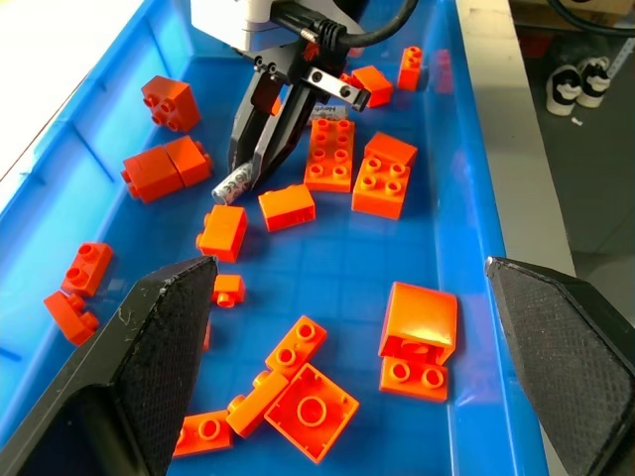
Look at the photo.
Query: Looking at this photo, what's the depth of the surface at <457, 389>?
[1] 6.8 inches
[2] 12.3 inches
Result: [1] 6.8 inches
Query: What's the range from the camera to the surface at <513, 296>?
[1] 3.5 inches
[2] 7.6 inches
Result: [1] 3.5 inches
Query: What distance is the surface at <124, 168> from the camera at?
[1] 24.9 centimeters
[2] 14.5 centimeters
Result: [1] 24.9 centimeters
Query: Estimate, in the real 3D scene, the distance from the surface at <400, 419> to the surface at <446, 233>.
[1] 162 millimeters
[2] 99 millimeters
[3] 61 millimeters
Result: [2] 99 millimeters
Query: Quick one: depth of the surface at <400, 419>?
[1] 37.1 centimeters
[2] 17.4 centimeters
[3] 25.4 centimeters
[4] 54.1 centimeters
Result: [2] 17.4 centimeters
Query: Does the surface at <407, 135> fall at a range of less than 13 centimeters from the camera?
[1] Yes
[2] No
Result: [2] No
